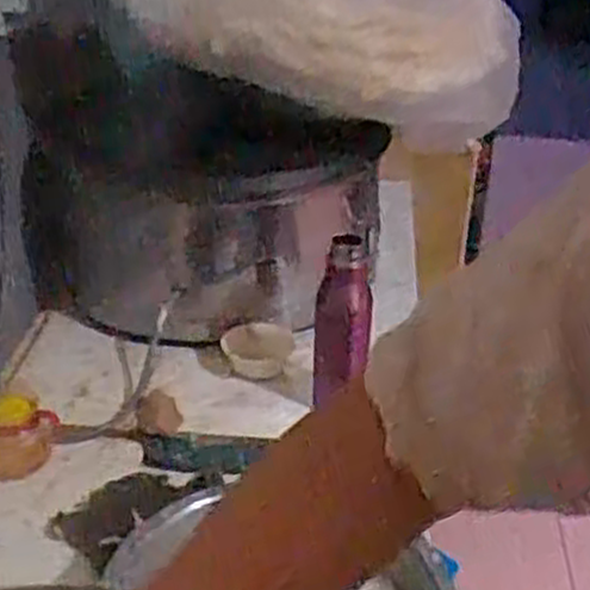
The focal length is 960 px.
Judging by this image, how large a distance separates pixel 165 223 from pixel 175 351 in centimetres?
20.7

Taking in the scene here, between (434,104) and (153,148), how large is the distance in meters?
0.404

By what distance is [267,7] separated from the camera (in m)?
1.189

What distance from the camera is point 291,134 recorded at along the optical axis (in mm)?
1315

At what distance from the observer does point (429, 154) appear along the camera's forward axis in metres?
1.437

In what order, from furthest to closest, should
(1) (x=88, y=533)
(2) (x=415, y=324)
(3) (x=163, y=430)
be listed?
(3) (x=163, y=430) > (1) (x=88, y=533) > (2) (x=415, y=324)

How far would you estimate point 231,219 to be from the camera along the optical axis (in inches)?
54.28

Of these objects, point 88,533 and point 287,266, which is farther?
point 287,266

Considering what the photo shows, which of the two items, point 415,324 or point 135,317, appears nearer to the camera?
point 415,324

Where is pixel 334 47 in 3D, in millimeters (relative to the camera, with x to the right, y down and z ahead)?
(51, -321, 1246)

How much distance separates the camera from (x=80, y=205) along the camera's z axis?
1321mm

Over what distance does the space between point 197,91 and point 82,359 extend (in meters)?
0.472

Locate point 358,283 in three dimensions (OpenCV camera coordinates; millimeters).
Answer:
(80, -15, 1211)

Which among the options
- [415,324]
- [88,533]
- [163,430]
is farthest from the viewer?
[163,430]

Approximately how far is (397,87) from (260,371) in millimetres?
440

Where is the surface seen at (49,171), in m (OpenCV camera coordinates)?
(-0.332, -0.167, 1.289)

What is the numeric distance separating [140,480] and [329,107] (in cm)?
55.6

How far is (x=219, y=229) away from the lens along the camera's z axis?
137.7 cm

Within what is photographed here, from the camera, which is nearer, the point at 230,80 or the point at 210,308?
the point at 230,80

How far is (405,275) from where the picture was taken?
1.583m

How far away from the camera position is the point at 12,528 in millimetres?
1147

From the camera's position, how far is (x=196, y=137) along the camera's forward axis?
127.9cm

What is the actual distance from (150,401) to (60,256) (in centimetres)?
24.3
